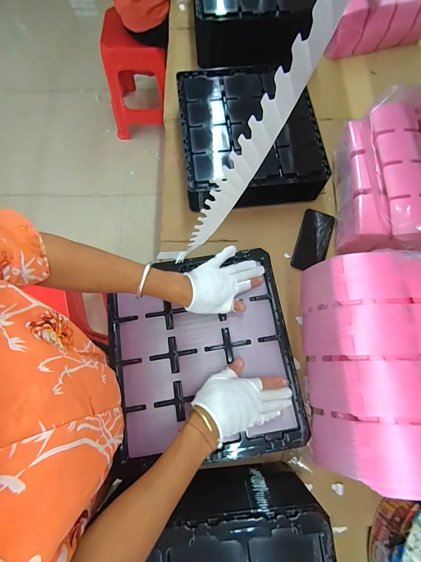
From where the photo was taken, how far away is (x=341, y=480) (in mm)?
550

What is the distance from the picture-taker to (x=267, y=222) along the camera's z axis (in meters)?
0.73

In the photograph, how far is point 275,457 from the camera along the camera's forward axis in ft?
1.87

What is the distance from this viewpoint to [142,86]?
1783 millimetres

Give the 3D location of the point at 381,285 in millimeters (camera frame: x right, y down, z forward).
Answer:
(259, 8, 423)

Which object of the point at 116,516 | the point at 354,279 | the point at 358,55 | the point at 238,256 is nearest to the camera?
the point at 116,516

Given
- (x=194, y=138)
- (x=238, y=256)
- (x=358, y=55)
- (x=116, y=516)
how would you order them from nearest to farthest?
(x=116, y=516), (x=238, y=256), (x=194, y=138), (x=358, y=55)

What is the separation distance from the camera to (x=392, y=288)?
420 millimetres

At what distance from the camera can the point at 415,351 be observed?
1.305 feet

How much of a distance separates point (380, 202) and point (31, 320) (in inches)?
25.73

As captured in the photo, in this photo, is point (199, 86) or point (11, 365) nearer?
point (11, 365)

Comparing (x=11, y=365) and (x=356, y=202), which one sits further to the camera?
(x=356, y=202)

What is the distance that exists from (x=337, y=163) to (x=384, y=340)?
49.7cm

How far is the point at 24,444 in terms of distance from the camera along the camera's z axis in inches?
8.57

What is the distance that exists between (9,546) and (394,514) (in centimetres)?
61.3

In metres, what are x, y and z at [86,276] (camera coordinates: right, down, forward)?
(-0.175, -0.006, 0.398)

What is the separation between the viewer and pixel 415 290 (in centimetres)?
41.6

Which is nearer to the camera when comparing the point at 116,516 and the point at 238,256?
the point at 116,516

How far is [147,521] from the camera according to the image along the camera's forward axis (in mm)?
326

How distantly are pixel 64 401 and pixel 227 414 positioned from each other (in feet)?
0.80

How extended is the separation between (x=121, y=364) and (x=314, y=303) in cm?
36.5

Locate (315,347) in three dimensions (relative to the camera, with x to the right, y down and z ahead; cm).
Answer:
(17.4, 11.0, 46.6)

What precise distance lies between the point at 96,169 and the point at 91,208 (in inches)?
9.14
